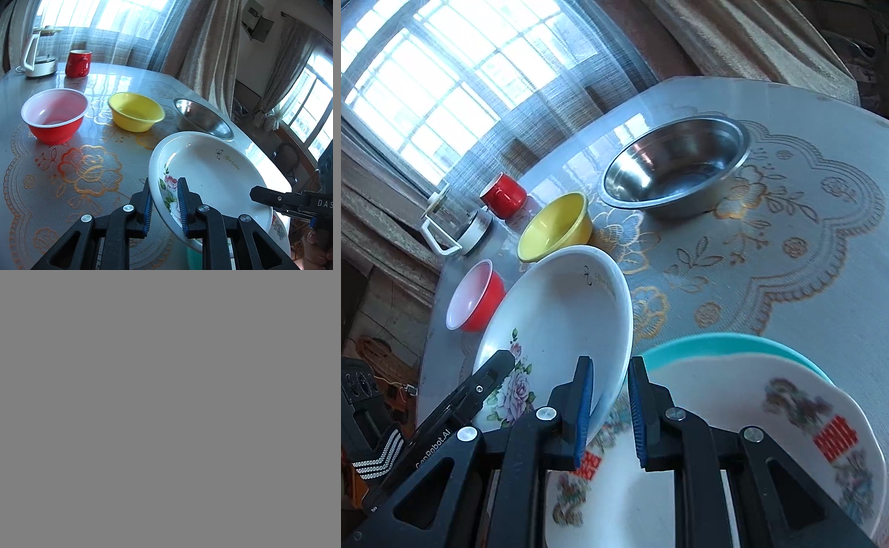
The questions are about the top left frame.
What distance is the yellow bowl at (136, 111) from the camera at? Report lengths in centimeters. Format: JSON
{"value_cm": 30.6}
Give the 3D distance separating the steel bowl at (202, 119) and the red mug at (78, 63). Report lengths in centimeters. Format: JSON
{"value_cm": 41.1}
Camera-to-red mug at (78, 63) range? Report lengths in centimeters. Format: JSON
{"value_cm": 32.0}
